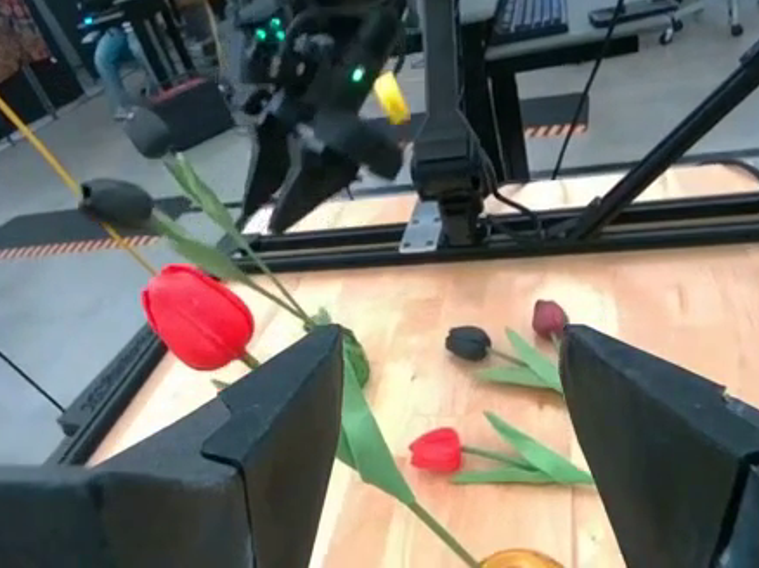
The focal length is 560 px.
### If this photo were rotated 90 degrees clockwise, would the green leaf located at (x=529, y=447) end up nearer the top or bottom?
Bottom.

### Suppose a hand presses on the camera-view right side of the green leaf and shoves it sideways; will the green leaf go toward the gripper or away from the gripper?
Toward the gripper.

